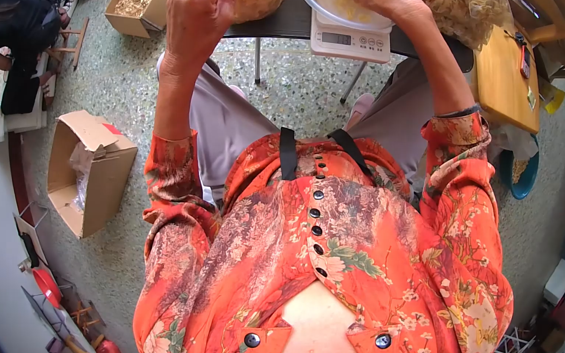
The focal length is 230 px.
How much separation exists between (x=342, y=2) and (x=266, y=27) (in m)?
0.137

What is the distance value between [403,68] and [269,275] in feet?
1.665

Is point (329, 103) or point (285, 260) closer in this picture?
point (285, 260)

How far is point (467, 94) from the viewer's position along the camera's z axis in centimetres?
19.9

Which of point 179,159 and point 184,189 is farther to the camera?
point 184,189

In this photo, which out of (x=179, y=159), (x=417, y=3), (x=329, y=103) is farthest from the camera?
(x=329, y=103)

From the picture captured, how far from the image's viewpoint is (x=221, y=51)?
2.602ft

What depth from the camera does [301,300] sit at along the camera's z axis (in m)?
0.161

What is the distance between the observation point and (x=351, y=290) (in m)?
0.164

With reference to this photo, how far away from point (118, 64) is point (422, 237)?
1.319 meters

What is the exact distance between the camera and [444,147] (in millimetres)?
261

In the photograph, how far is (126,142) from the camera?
0.835 m

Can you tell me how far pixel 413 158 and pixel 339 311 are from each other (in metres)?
0.378

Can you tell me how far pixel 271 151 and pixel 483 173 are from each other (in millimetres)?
374

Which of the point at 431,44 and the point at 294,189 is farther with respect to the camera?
the point at 294,189

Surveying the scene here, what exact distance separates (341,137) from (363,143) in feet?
0.167

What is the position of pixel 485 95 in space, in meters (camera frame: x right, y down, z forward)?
(0.554, -0.214, 0.398)

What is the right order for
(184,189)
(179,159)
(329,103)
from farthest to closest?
(329,103), (184,189), (179,159)

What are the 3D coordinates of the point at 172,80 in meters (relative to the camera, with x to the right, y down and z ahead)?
(-0.122, -0.102, 0.209)

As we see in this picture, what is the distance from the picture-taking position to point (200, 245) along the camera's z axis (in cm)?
28.1

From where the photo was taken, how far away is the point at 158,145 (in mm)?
259

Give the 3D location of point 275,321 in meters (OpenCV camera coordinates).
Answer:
(-0.007, 0.110, 0.146)

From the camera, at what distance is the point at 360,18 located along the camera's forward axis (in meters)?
0.274
